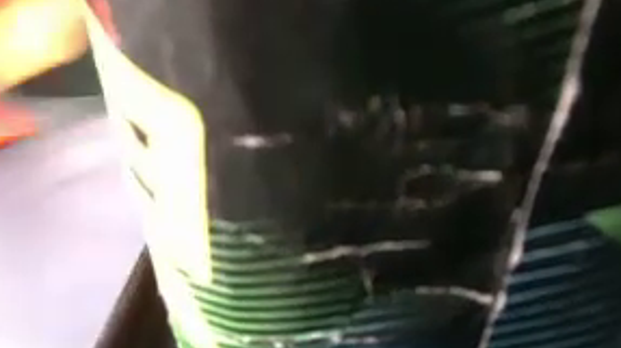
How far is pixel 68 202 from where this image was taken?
11.82 inches

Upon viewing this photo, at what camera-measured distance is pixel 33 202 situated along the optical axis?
302 mm

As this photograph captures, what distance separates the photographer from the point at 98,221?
289 mm

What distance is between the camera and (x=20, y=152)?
333mm

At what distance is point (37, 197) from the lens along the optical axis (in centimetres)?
30.4
